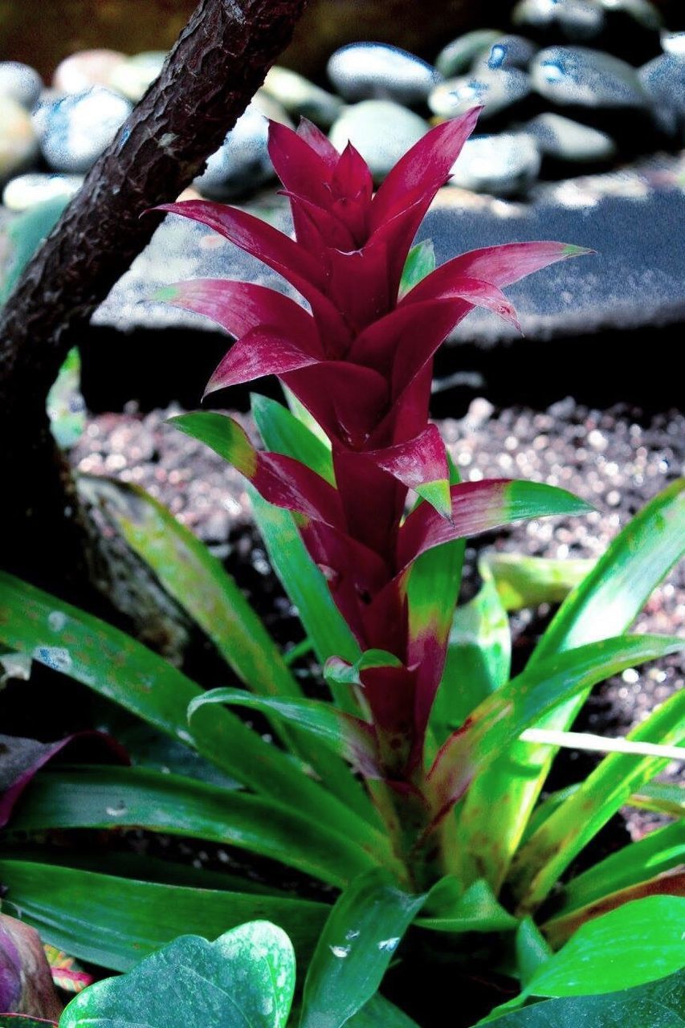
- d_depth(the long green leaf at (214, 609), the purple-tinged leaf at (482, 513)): 0.189m.
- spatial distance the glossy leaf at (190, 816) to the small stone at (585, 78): 0.811m.
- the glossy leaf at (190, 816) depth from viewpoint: 0.775m.
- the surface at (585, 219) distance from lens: 1.247m.
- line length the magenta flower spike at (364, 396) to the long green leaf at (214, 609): 0.259m.
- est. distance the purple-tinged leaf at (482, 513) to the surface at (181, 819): 0.228m.
